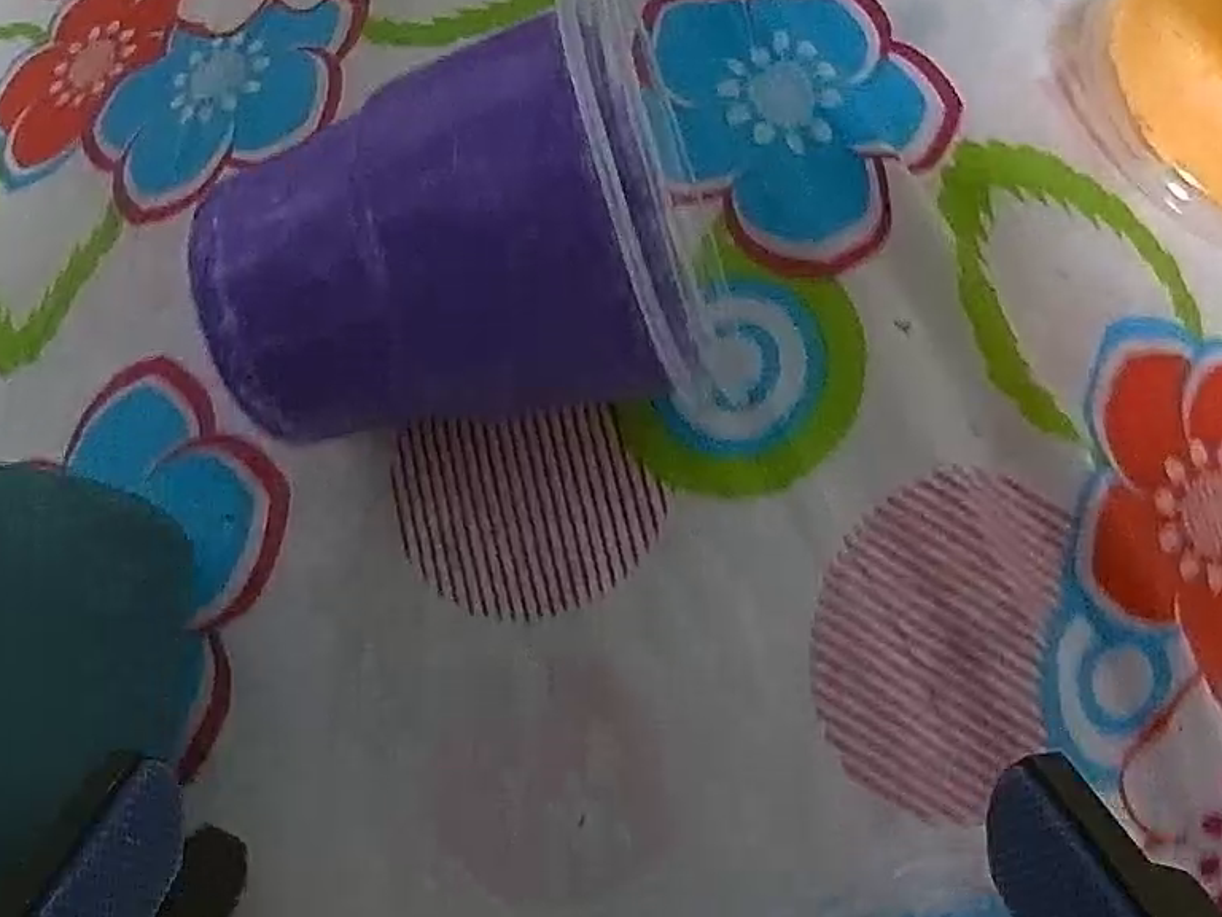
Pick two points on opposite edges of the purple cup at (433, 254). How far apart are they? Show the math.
True size: about 5.6 cm
Opposite edges: (388, 83), (477, 420)
Size in the image = sqrt((477 - 388)^2 + (420 - 83)^2) = 349 px
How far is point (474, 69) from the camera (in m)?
0.135
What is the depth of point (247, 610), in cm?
18.6
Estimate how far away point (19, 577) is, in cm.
14.0
